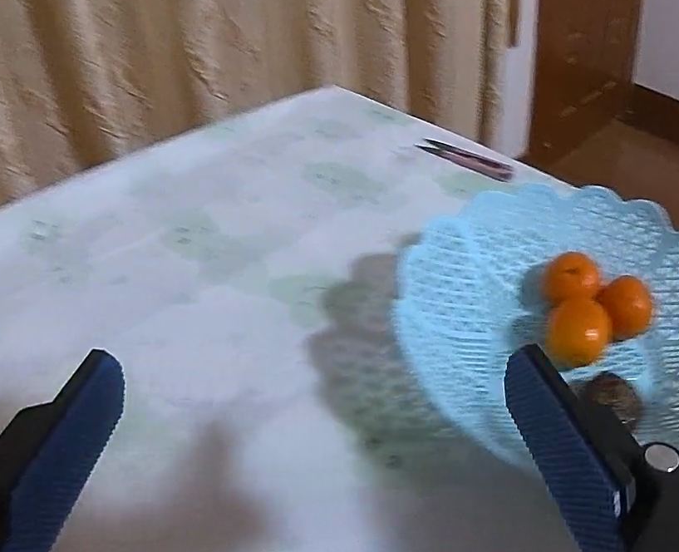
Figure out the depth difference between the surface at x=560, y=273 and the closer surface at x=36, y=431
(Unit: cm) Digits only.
21.2
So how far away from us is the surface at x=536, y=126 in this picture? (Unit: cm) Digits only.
158.1
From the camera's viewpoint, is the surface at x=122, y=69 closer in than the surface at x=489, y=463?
No
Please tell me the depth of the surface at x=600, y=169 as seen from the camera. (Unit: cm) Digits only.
179.2
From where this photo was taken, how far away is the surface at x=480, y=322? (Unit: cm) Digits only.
29.9
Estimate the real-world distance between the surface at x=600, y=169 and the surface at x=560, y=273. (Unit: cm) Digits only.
179.5
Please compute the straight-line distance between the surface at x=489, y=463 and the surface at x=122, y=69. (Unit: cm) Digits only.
68.8
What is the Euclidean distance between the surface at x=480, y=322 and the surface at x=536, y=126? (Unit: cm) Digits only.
149.9
